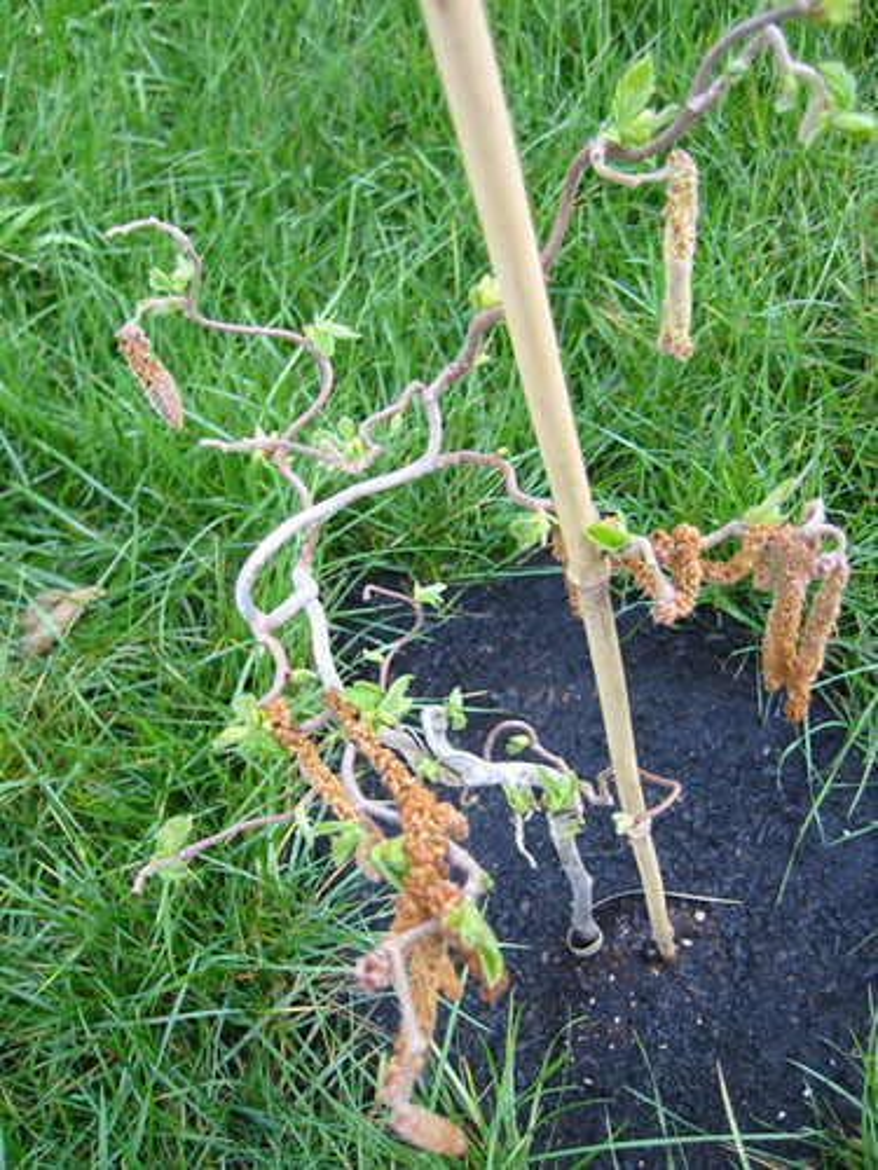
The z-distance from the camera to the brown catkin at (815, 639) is 58.3 centimetres.
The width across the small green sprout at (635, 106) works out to 1.7 centimetres.
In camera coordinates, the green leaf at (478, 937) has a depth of 50.4 centimetres.
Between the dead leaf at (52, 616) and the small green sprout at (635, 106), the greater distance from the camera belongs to the dead leaf.
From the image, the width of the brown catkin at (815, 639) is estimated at 0.7 centimetres.
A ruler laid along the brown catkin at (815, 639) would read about 5.2 centimetres.
